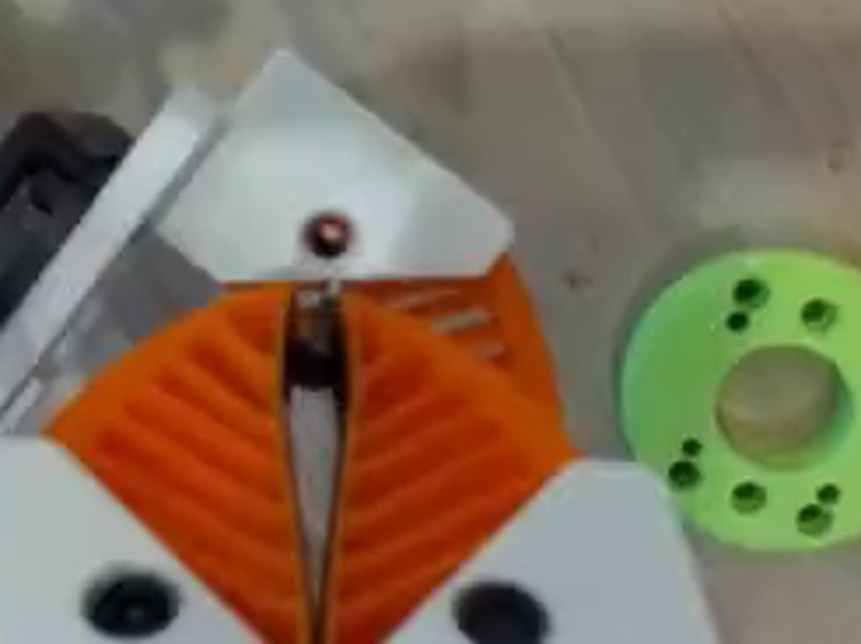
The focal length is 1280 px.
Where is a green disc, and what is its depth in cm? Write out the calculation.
Position in the image: (810, 495)
Endpoints: (784, 250), (784, 551)
Size in the image = 551 − 250 = 301 px
True size ≈ 8.9 cm
Depth = focal length × true size / size in the image = 1280 × 8.9 / 301 = 37.8 cm
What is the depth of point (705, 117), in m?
0.38
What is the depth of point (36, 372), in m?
0.22
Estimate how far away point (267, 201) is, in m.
0.22
